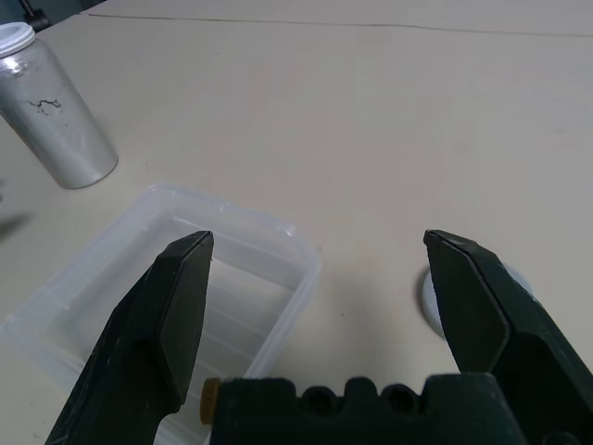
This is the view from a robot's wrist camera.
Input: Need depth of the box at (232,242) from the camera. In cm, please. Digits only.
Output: 22.7
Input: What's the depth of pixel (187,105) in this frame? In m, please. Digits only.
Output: 0.375
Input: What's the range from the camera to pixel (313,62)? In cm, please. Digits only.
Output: 39.4
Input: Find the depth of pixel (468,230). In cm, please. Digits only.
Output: 21.3
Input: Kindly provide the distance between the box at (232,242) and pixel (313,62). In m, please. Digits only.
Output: 0.254
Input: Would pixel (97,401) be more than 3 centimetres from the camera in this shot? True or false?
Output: true
